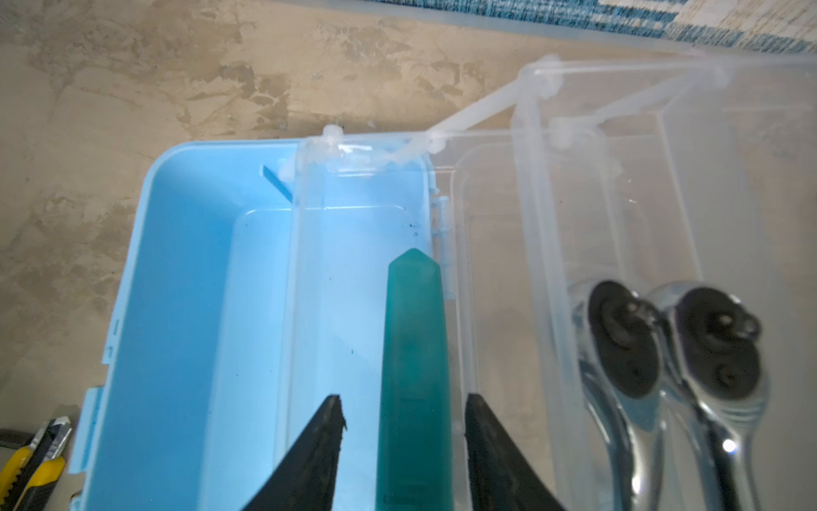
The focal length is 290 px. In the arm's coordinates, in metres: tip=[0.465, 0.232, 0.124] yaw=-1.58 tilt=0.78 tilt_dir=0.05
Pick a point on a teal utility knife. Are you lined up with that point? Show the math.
Teal utility knife: at (413, 354)
Where the gripper would land if lowered straight down: (403, 407)
Error right in the picture ~ 0.004 m
Error up in the picture ~ 0.018 m
Picture right, in the arm's axes = (cos(yaw), sin(yaw)) = (cos(-1.58), sin(-1.58)) = (-0.009, -1.000)
Picture up, in the arm's axes = (-sin(yaw), cos(yaw)) = (1.000, -0.009)
Move = error right * picture right + error up * picture up = 0.004 * (-0.009, -1.000) + 0.018 * (1.000, -0.009) = (0.018, -0.004) m
New position = tip + move = (0.465, 0.232) + (0.018, -0.004) = (0.483, 0.228) m
Distance to move = sqrt(0.018**2 + (-0.004)**2) = 0.018 m
Lined up (within 0.02 m)? 0.018 < 0.02, so yes
